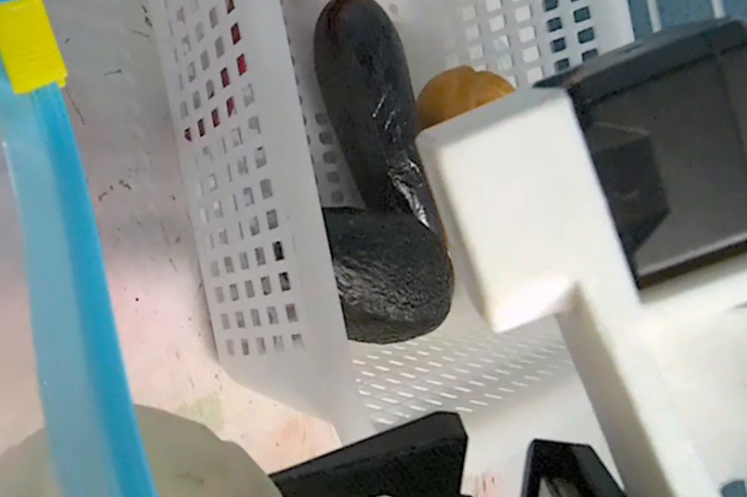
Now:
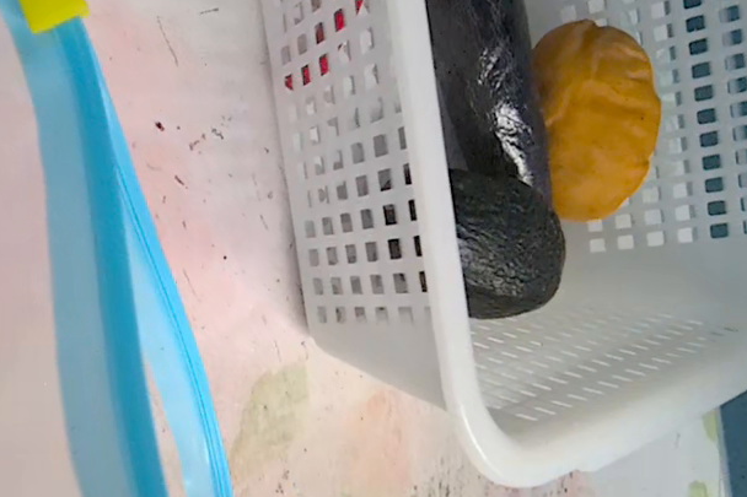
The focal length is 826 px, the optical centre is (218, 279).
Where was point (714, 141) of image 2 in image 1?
hidden
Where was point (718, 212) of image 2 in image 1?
hidden
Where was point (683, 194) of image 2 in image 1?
hidden
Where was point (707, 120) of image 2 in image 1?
hidden
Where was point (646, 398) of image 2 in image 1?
[525, 404]
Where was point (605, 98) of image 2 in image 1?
hidden
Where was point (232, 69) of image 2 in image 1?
[136, 125]
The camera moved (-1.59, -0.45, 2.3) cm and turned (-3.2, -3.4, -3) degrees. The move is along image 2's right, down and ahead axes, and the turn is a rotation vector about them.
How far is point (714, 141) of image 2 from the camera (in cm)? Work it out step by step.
Same point in image 1: hidden, so can't triangulate
Estimated depth ≈ 38.5 cm
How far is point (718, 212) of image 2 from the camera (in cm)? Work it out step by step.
Same point in image 1: hidden, so can't triangulate
Estimated depth ≈ 38.3 cm
